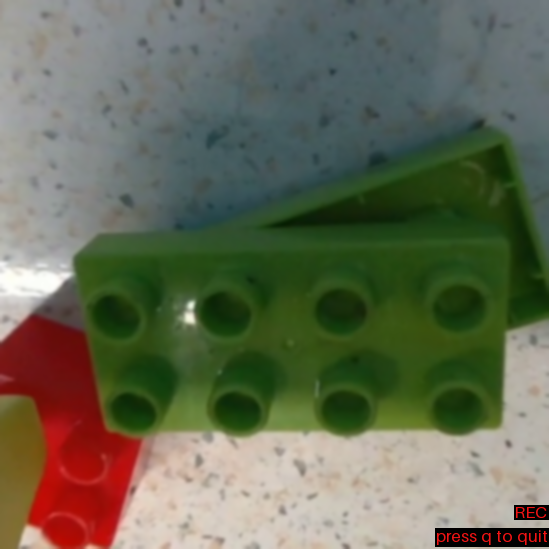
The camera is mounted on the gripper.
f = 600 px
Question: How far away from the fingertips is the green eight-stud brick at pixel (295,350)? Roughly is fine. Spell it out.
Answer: Thirteen millimetres

